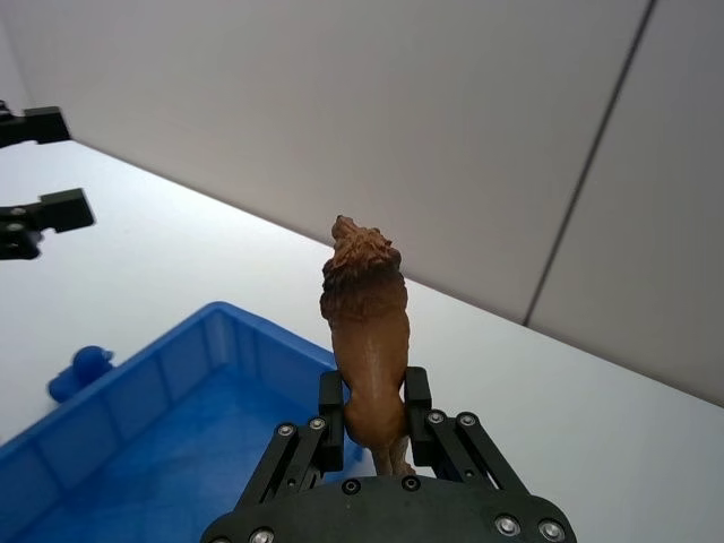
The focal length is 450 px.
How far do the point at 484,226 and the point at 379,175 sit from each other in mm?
135

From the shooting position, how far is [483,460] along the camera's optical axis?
0.134 m

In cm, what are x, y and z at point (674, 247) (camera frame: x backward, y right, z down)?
(-38.8, 27.7, -2.2)

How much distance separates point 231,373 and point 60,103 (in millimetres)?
701

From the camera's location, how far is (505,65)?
15.58 inches

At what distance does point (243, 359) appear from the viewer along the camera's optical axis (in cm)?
40.2

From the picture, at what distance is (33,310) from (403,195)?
42.0cm

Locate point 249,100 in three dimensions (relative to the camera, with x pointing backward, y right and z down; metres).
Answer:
(-0.565, -0.141, -0.219)

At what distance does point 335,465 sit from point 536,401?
1.070 feet

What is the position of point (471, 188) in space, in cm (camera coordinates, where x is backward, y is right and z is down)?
(-46.8, 11.7, -8.8)

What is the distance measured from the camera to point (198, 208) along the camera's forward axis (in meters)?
0.650

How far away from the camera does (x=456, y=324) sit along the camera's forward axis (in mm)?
497

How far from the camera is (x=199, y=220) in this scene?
62.6 centimetres

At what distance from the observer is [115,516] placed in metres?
0.305

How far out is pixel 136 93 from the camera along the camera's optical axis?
26.33 inches

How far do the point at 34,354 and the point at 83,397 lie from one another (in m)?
0.173

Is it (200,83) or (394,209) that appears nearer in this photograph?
(394,209)

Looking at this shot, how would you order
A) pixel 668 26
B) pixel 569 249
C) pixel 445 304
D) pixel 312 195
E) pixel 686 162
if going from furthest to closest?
pixel 312 195
pixel 445 304
pixel 569 249
pixel 686 162
pixel 668 26

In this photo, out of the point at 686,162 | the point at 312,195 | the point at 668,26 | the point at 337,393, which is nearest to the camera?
the point at 337,393

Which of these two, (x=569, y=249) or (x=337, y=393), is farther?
(x=569, y=249)

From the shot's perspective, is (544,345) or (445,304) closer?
(544,345)

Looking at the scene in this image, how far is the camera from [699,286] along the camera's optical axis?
0.392 m

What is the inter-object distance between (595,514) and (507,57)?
38.2 centimetres
